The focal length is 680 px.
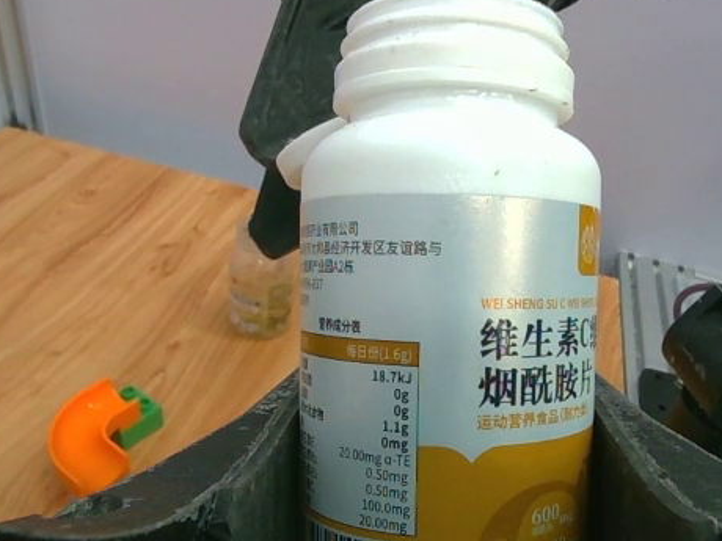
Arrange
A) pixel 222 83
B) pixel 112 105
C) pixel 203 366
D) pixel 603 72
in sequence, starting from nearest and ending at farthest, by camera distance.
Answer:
1. pixel 203 366
2. pixel 603 72
3. pixel 222 83
4. pixel 112 105

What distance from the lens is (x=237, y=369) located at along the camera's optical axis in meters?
0.547

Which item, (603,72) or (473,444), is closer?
(473,444)

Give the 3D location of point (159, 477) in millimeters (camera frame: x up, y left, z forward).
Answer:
(-26, 25, 87)

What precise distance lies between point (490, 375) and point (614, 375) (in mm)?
544

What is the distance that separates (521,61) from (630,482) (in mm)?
61

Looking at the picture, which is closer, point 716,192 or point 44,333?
point 44,333

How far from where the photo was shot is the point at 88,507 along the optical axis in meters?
0.077

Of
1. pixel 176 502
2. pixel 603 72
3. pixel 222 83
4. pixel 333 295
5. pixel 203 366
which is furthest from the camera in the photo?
pixel 222 83

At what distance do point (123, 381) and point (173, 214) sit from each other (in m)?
0.240

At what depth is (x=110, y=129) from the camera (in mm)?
866

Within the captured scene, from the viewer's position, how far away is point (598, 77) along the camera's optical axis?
0.666 meters

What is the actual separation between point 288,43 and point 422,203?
86 millimetres

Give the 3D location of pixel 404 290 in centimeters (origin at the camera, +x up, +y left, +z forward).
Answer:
(-0.3, -0.6, 9.2)

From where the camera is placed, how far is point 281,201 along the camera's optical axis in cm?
21.2

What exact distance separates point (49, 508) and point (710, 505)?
443 mm

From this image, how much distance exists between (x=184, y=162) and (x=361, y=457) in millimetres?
807

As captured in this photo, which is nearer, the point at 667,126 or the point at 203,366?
the point at 203,366

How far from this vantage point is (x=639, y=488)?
86 mm

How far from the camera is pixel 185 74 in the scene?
0.795 metres

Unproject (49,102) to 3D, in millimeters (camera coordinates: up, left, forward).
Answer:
(198, 364, 868)

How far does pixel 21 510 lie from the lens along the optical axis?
1.413 feet

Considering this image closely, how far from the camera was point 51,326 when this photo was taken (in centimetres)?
56.6
